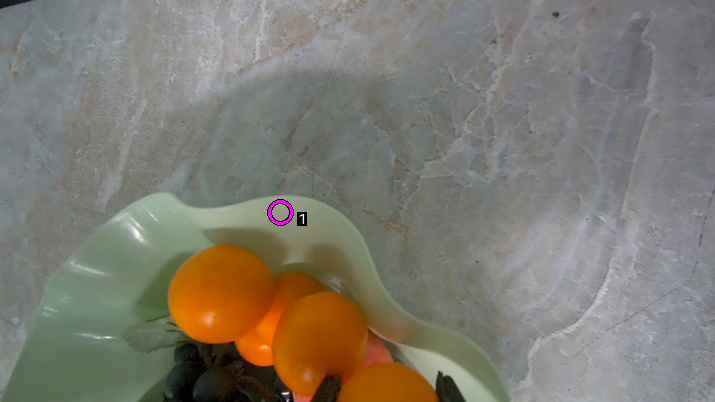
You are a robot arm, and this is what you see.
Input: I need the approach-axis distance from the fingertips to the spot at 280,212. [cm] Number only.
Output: 3.4
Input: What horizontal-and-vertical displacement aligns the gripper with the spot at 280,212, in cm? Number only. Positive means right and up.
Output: (-3.5, 4.3)
